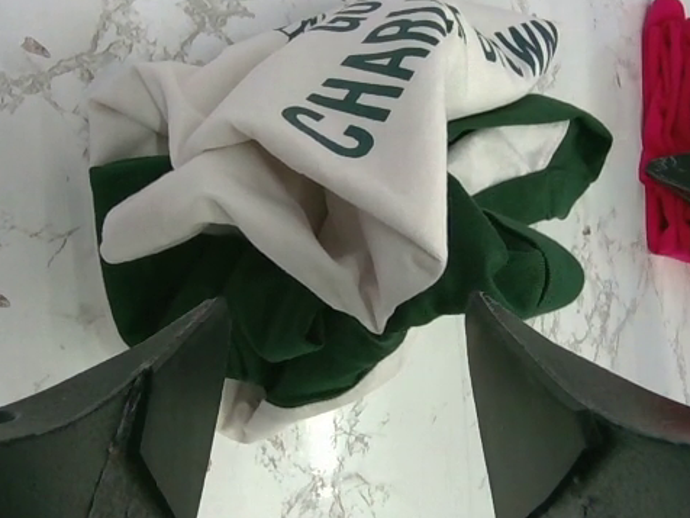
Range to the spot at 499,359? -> 0.117 m
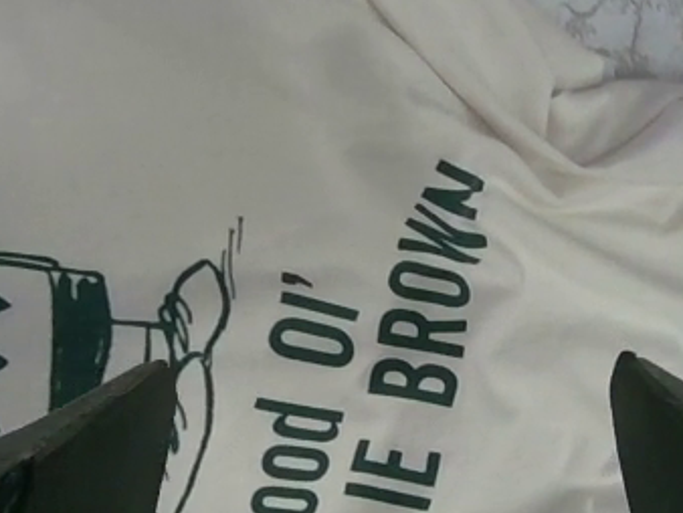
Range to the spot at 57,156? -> 0.223 m
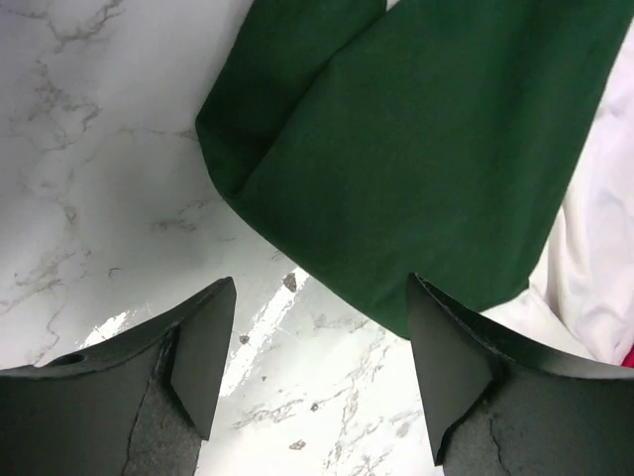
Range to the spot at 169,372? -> 0.087 m
